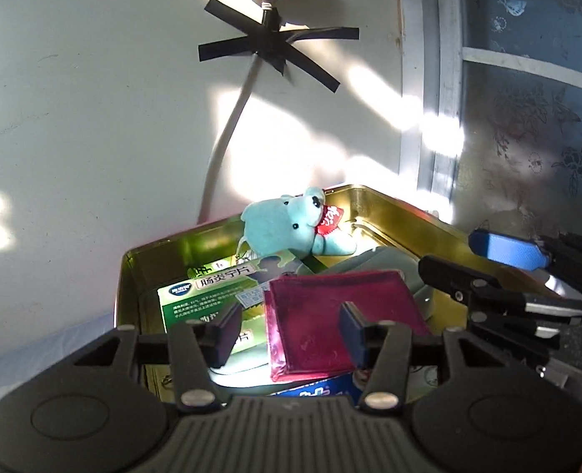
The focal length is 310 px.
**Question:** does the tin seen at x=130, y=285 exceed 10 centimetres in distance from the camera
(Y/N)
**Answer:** Y.

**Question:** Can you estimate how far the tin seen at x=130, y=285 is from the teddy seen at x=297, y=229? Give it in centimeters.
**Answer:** 18.1 centimetres.

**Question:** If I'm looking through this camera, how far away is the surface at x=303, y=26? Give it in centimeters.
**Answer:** 32.6 centimetres.

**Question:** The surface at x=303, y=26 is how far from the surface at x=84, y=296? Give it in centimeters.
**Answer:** 42.4 centimetres.

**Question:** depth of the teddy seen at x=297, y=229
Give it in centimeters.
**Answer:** 30.9 centimetres.

